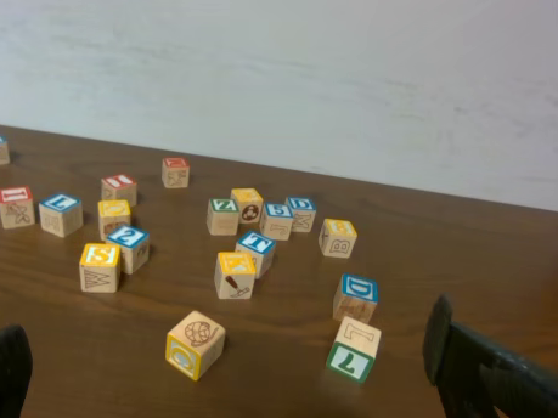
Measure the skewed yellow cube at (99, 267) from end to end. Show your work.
Physical size ≈ 4.1 cm
Opposite edges: (99, 243), (99, 292)
Apparent size = 292 - 243 = 49 px
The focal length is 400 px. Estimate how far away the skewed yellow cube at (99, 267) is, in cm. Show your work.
Distance from the camera = focal length * physical size / apparent size = 400 * 4.1 / 49 = 33.5 cm
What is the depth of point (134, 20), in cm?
53.3
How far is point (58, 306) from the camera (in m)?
0.32
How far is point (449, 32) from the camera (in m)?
0.51
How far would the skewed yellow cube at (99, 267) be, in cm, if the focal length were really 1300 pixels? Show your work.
Distance from the camera = focal length * physical size / apparent size = 1300 * 4.1 / 49 = 108.8 cm
